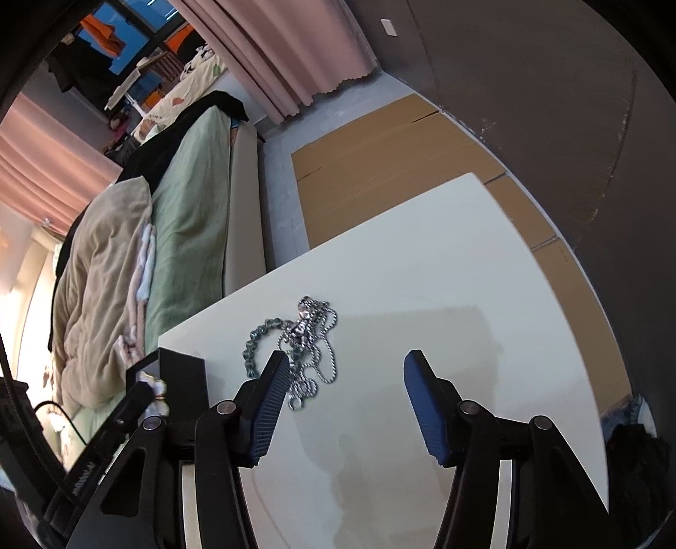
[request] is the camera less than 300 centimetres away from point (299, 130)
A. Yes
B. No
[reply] A
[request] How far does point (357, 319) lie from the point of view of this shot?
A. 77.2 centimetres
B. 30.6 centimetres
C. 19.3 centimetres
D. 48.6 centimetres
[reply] C
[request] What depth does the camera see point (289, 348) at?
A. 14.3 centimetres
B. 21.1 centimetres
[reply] B
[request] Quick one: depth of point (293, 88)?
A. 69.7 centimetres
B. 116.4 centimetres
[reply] B
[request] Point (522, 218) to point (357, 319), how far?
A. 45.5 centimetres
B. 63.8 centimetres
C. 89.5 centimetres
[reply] B
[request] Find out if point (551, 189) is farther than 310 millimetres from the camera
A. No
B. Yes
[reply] B
